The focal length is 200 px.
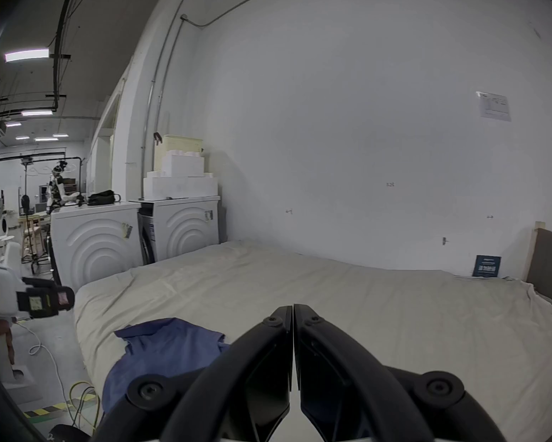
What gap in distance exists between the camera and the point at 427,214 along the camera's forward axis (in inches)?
34.10

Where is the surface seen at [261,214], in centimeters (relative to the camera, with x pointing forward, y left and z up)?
(149.5, 10.6, 4.7)

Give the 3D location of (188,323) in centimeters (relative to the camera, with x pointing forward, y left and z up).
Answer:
(53.1, 27.2, -30.7)

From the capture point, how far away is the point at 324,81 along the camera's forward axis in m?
1.08

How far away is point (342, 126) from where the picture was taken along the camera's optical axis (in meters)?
1.07

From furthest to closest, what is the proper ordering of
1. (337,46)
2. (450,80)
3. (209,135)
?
1. (209,135)
2. (337,46)
3. (450,80)

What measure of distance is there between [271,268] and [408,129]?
41.29 inches

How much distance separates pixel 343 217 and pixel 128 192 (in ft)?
6.34

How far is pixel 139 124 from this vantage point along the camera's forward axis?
1.61m

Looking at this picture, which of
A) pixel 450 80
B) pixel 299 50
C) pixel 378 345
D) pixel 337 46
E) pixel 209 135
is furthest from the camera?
pixel 209 135

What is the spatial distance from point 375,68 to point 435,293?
1260mm

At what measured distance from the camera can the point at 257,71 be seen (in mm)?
1368

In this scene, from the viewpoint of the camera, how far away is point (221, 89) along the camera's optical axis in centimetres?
162.1

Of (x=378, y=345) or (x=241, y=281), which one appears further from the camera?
(x=241, y=281)

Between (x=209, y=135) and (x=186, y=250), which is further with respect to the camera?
(x=209, y=135)

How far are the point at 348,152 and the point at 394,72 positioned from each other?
596 millimetres

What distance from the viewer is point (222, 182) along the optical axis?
170.7 centimetres

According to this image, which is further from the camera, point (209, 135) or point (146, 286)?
point (209, 135)

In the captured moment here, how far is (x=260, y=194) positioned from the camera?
1481mm

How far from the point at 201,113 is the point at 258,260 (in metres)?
1.65

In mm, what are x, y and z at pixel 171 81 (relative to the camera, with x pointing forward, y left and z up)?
(1751, 1230, 1554)

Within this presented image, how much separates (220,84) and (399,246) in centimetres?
202.6

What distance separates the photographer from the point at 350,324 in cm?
53.5
